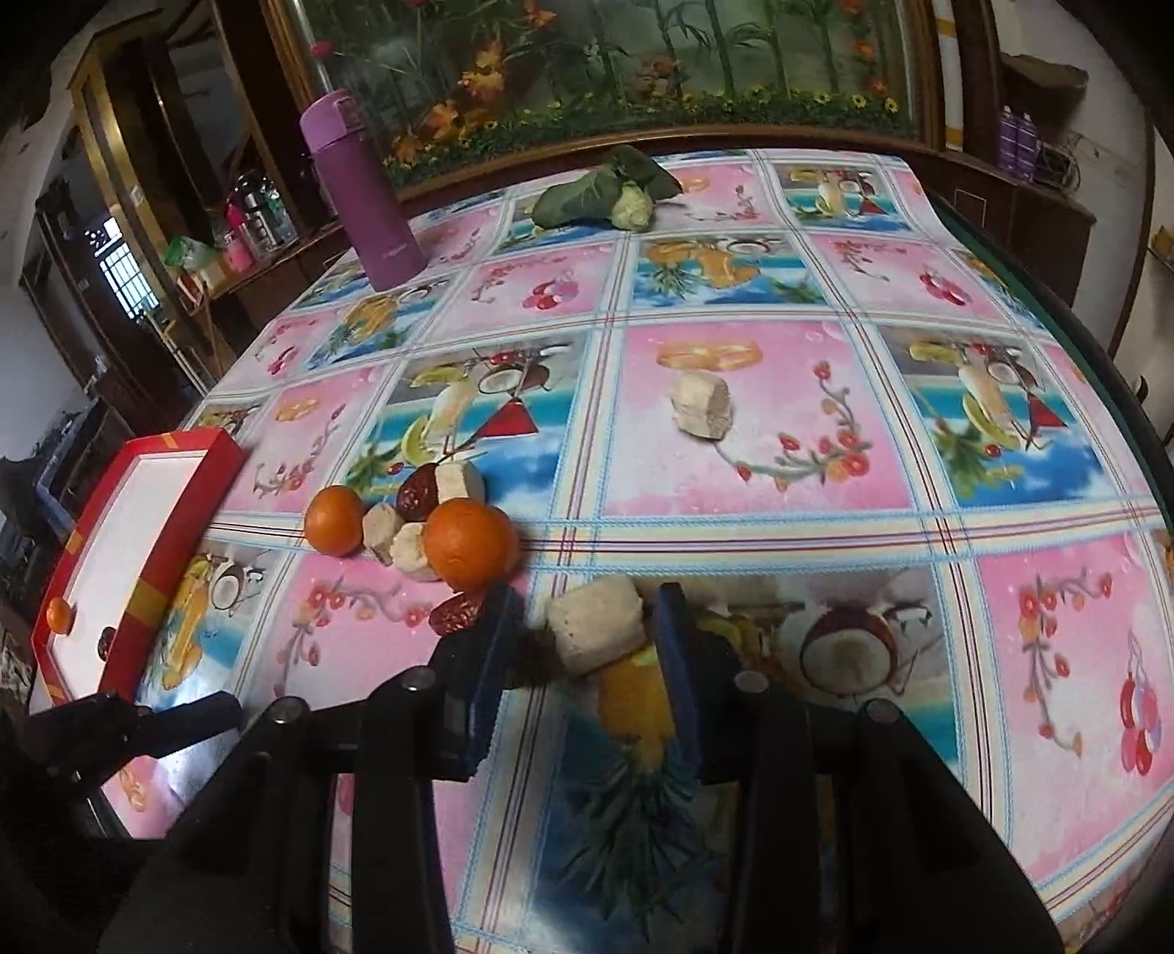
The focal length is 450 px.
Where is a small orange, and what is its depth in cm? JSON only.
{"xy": [470, 541], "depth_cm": 13.6}
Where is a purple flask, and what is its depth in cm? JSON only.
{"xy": [336, 133], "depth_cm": 25.9}
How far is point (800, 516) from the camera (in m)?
0.143
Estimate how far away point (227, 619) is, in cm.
16.9
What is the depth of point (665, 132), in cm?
85.1
